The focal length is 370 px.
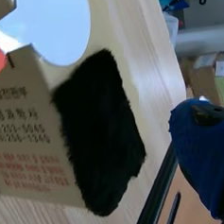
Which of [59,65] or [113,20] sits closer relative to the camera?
[59,65]

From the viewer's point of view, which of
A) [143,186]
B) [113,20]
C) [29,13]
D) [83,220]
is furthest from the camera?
[143,186]

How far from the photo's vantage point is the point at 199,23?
8.135 ft

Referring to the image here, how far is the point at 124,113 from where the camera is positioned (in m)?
0.263

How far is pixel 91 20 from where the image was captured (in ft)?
0.825

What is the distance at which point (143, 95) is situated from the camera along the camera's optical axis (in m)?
0.551

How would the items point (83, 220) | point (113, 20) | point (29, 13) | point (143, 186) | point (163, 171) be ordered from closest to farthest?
point (29, 13)
point (83, 220)
point (113, 20)
point (143, 186)
point (163, 171)

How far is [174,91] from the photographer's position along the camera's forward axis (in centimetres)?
65.6

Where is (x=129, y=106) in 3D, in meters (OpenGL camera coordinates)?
(0.011, 0.004, -0.272)

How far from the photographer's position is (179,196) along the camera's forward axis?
0.643m

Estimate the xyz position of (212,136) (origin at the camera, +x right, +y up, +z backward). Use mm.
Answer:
(25, -6, -100)

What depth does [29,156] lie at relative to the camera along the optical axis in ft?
0.825

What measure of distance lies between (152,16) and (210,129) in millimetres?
521

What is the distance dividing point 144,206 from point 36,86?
0.373 metres

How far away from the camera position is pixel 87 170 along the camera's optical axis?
0.229 meters

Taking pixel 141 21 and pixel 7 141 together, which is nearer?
pixel 7 141

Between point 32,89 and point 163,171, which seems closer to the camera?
point 32,89

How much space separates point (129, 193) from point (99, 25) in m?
0.298

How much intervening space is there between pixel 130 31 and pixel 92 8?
0.280 meters

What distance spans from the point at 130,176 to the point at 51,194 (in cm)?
5.8

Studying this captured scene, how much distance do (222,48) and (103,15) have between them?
2189mm

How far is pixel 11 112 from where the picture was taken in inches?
9.22

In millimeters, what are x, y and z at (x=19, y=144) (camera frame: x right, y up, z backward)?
(-64, -23, -250)
